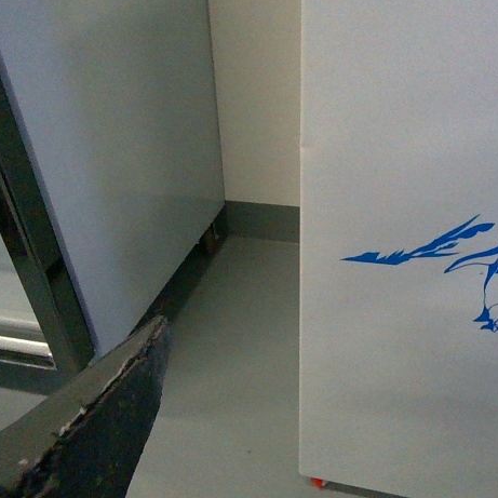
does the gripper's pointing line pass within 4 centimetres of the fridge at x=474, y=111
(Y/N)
N
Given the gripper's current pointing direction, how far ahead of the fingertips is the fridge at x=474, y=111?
21.4 centimetres
